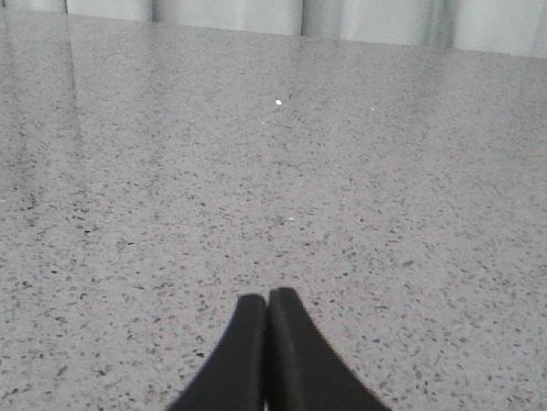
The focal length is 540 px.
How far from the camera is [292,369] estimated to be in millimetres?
83

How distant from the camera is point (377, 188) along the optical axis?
308mm

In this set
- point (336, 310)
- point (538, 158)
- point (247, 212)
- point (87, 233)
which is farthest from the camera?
point (538, 158)

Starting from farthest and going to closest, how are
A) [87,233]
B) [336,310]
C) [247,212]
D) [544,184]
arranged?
1. [544,184]
2. [247,212]
3. [87,233]
4. [336,310]

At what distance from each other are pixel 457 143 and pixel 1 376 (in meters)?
0.30

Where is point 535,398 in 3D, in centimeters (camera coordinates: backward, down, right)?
(-19.1, 6.6, 9.0)

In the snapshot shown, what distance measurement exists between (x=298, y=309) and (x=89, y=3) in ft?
1.90

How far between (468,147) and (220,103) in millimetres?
179

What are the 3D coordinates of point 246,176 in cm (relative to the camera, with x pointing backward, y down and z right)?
(-31.1, -1.7, -1.6)

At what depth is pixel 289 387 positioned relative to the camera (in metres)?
0.08

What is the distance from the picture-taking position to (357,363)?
19.9 cm

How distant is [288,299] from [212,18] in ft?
1.75

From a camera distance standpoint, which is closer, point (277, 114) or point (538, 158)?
point (538, 158)

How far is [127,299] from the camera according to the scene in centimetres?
21.8

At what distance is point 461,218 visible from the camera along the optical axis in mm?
288

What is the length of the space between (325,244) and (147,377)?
0.11 metres

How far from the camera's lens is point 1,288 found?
8.61 inches

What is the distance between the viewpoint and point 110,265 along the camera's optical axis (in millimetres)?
235

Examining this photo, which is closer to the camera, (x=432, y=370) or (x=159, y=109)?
(x=432, y=370)

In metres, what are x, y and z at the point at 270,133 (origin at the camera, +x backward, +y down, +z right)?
(-0.363, -0.049, -0.002)

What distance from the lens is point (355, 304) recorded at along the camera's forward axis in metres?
0.23

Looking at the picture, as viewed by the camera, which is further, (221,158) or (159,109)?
(159,109)

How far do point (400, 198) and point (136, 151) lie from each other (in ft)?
0.52
